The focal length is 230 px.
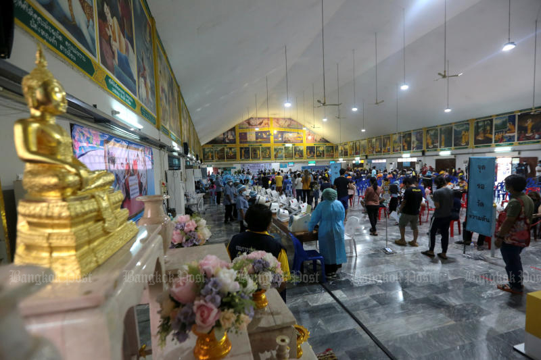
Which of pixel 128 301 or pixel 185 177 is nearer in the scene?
pixel 128 301

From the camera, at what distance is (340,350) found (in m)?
2.76

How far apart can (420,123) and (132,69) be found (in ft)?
66.3

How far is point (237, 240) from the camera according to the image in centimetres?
262

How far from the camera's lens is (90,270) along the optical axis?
75 cm

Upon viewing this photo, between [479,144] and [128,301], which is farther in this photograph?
[479,144]

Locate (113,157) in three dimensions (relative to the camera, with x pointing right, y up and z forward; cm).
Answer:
(-176, 26, 261)

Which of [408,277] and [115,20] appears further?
[408,277]

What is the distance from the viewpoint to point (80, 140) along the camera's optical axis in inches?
75.5

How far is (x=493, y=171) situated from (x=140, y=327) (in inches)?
269

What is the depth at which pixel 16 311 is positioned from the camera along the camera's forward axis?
0.47 meters

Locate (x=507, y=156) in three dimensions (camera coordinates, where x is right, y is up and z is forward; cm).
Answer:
(1399, 140, 1374)

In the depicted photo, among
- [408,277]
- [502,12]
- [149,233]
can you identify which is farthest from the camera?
[502,12]

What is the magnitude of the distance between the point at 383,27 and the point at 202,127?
38.7 ft

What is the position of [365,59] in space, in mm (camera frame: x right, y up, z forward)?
(5568, 7094, 13648)

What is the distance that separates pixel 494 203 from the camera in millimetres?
4793

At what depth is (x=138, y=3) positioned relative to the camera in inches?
140

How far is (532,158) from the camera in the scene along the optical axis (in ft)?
40.9

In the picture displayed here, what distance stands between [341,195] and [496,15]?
866cm

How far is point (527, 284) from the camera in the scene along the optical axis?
402 centimetres

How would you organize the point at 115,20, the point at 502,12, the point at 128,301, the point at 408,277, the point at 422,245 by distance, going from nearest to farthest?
1. the point at 128,301
2. the point at 115,20
3. the point at 408,277
4. the point at 422,245
5. the point at 502,12

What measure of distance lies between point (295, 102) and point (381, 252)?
19.5m

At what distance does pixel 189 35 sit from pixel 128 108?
2.62 meters
